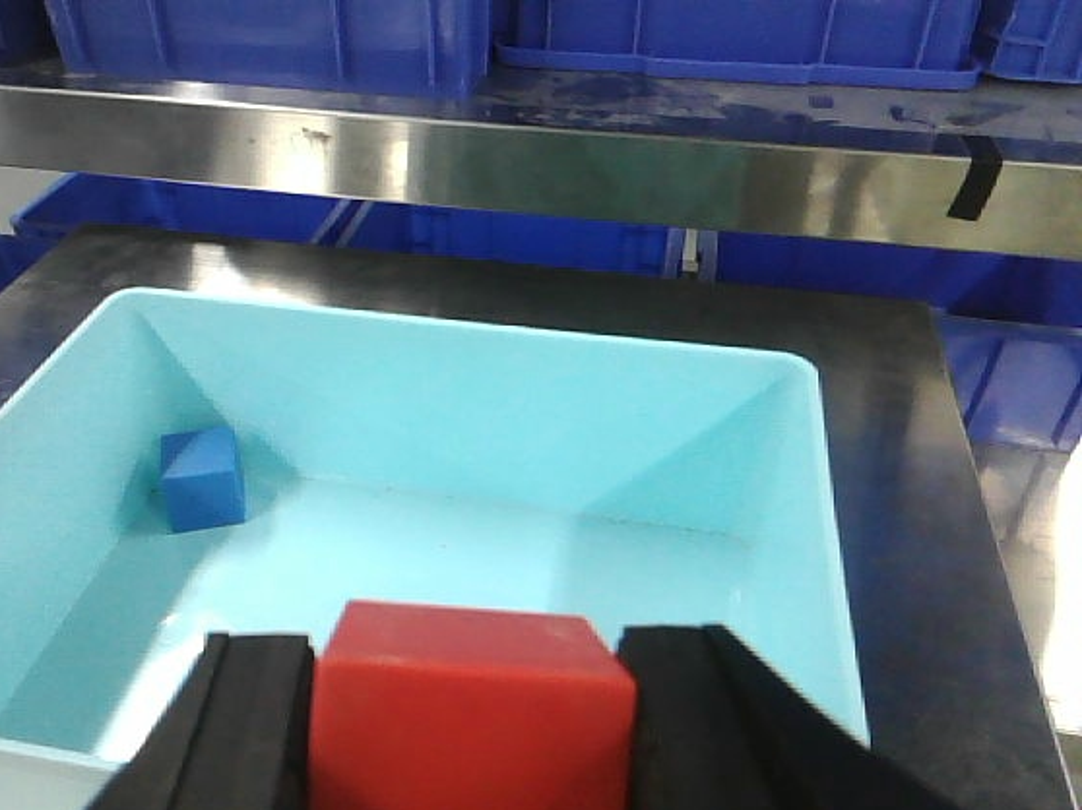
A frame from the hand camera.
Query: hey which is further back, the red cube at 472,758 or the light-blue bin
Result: light-blue bin
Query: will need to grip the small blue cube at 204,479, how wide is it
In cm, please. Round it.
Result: 4
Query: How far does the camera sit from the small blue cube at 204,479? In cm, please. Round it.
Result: 45
